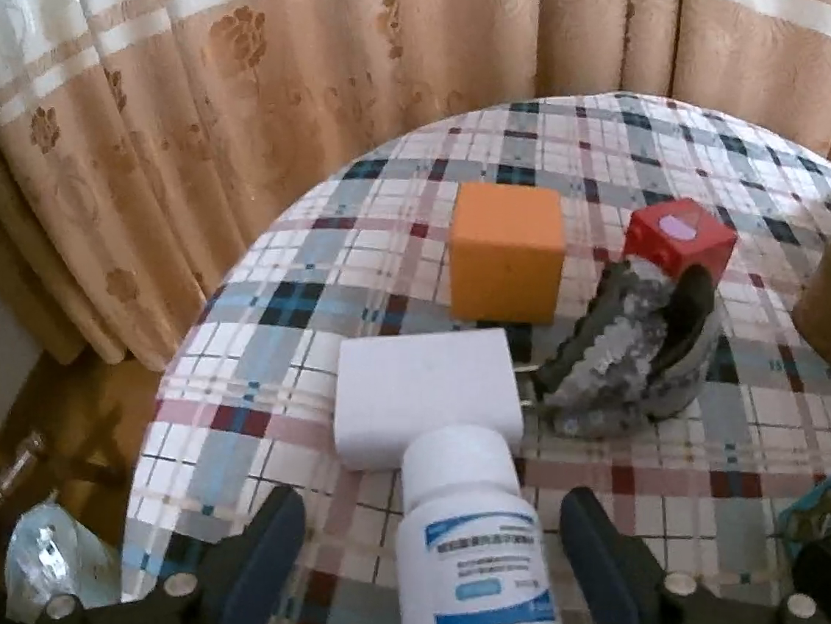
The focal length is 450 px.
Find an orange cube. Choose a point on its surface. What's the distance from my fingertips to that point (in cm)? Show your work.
Where the fingertips would meet: at (431, 496), depth ~ 13.1 cm
Orange cube: at (508, 229), depth ~ 14.4 cm
Forward = object depth - fingertip depth = 14.4 - 13.1 = 1.3 cm
Right of the fingertips ~ 2.6 cm
Down from the fingertips ~ -8.5 cm
Straight-line distance = sqrt(forward**2 + right**2 + down**2) = sqrt(1.3**2 + 2.6**2 + (-8.5)**2) = 9.0 cm
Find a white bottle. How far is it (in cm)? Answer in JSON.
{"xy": [471, 568], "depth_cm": 8.4}
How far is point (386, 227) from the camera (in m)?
0.198
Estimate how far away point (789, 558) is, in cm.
10.3
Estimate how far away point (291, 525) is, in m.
0.101
